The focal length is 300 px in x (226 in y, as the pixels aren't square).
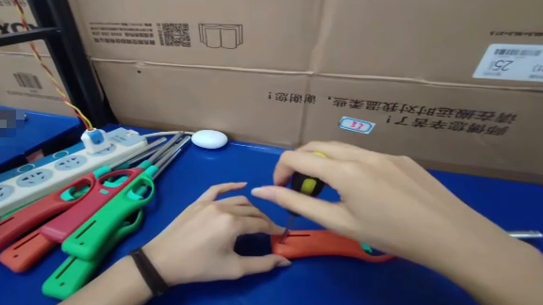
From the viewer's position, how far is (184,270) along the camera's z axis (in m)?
0.255

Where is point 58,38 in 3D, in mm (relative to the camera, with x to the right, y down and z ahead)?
(-320, -224, 387)

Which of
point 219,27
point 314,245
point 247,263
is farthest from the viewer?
point 219,27

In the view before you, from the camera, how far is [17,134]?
1.642 feet

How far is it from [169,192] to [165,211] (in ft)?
0.126

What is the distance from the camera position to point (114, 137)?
444mm

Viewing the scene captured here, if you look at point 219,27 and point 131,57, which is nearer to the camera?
point 219,27

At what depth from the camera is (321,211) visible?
20.9cm

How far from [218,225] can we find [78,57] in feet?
1.370

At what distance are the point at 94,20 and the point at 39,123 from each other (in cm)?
30.8

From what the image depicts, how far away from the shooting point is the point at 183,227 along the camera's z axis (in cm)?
27.2

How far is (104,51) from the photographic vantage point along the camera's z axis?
0.418 meters

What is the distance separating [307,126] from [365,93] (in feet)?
0.338

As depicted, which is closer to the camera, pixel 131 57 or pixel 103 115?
pixel 131 57

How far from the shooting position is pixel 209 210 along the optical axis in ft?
0.911

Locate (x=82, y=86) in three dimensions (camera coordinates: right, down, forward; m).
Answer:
(-0.322, -0.147, 0.461)

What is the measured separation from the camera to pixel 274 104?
43.5cm

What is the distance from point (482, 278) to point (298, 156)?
11.5 centimetres

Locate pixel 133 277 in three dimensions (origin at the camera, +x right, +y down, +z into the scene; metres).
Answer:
(-0.107, 0.124, 0.241)

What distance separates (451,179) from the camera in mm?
472

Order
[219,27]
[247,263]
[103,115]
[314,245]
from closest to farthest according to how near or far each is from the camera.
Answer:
[247,263]
[314,245]
[219,27]
[103,115]

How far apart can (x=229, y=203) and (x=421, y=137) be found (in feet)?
0.951

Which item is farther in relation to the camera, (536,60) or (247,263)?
(536,60)
